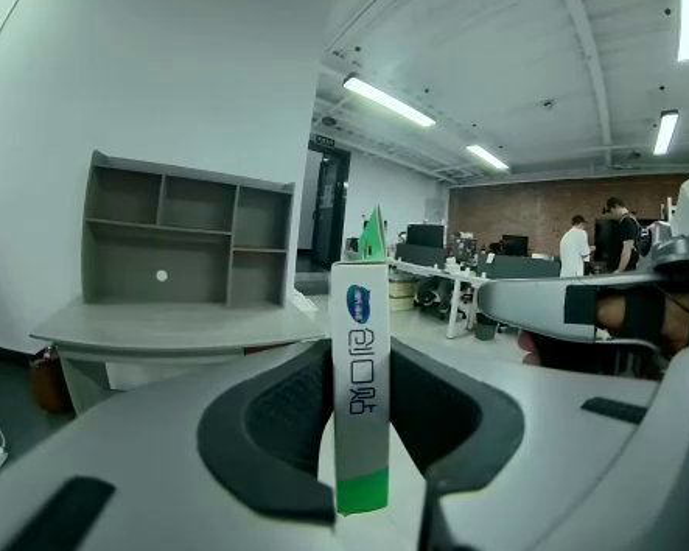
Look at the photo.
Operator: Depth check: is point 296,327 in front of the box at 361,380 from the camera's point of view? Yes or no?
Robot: no
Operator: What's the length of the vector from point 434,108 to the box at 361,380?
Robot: approx. 3472 mm
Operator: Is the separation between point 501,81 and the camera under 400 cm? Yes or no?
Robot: yes
